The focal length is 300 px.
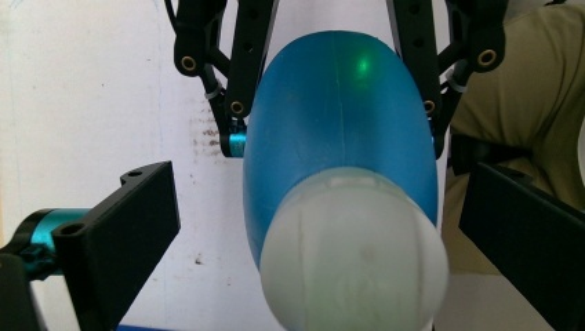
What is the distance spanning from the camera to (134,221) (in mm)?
76

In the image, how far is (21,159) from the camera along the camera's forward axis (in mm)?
348

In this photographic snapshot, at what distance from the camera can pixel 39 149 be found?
0.345 metres

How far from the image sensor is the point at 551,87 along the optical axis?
388mm

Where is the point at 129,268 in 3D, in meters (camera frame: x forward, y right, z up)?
(0.073, -0.040, -0.025)

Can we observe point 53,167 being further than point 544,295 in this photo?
Yes

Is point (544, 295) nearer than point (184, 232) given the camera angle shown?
Yes

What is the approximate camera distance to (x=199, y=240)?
335mm

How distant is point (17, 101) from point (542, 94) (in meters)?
0.650

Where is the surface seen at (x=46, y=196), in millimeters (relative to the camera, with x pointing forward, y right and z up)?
(350, -291, -36)

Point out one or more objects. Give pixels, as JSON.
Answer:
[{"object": "bottle", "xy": [338, 124]}]

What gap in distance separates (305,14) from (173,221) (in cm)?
26.9

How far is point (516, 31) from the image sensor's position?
39.8 cm

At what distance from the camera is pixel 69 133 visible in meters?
0.339

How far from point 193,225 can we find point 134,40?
8.31 inches

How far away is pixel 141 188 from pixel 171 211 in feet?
0.064

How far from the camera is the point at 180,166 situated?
32.9 centimetres

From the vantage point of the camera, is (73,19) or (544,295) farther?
(73,19)
